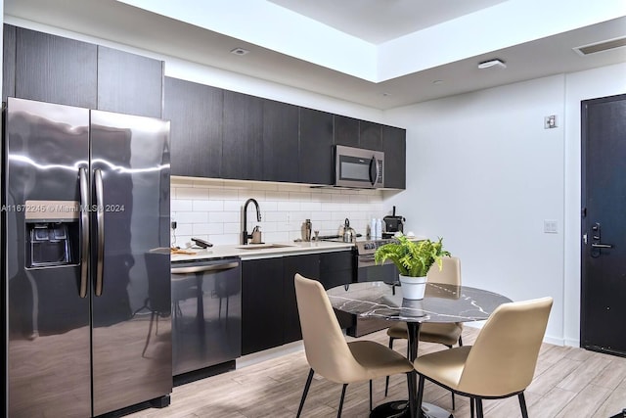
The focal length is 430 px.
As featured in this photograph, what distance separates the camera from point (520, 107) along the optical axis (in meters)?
4.20

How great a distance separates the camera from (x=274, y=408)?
268 centimetres

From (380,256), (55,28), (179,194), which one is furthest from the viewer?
(179,194)

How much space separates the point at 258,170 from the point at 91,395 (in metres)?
2.03

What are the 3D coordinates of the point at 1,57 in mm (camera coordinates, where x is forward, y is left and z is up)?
(2230, 1628, 793)

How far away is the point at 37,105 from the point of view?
2.24 metres

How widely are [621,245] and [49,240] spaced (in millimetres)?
4256

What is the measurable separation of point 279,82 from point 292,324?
7.58ft

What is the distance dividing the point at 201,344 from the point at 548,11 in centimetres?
345

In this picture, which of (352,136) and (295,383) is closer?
(295,383)

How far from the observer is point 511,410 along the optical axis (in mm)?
2662

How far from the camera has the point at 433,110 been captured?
16.1ft

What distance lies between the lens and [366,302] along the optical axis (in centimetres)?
229

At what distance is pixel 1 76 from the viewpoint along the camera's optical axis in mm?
2244

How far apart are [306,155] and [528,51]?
203cm

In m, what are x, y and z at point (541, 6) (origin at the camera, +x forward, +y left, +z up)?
(3.11, -1.67, 1.48)

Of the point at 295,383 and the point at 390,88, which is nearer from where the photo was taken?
the point at 295,383

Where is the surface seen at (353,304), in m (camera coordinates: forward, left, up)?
(2.24, -0.21, -0.50)

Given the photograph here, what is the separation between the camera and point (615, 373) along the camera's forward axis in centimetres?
325

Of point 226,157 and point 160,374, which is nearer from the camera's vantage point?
point 160,374

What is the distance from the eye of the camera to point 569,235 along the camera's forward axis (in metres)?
3.91

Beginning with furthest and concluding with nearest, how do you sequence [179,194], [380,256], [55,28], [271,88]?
1. [271,88]
2. [179,194]
3. [55,28]
4. [380,256]

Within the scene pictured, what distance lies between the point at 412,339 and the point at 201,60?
109 inches
